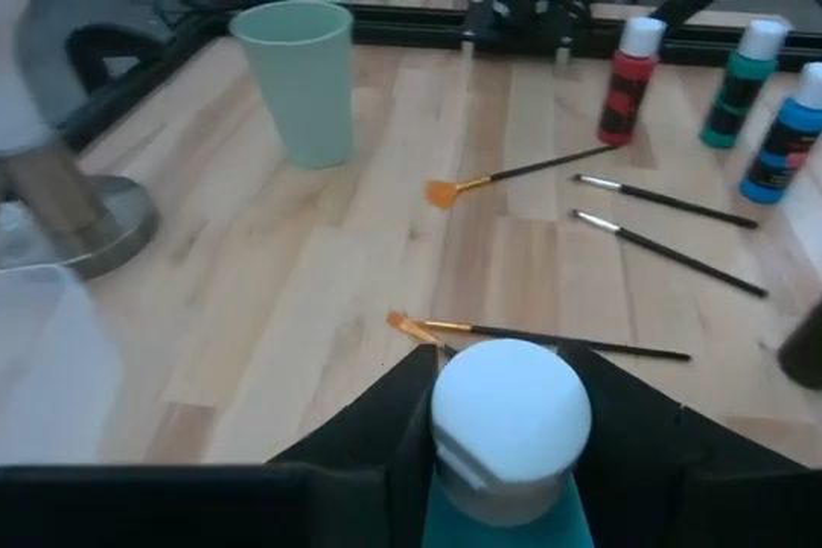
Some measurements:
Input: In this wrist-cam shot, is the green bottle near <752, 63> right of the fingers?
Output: Yes
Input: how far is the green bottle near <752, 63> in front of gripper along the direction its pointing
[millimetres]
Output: 326
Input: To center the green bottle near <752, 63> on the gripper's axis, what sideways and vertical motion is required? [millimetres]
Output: right: 221 / up: 84
